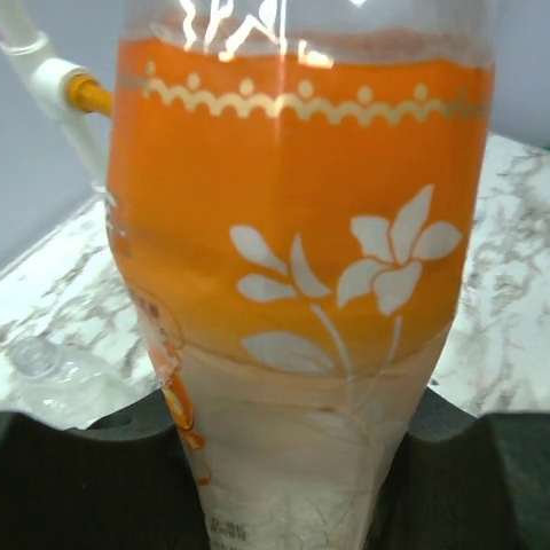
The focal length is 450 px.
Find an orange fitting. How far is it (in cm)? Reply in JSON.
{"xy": [87, 96], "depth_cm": 34.4}
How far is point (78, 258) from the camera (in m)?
0.632
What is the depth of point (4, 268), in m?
0.625
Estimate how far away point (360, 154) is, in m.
0.051
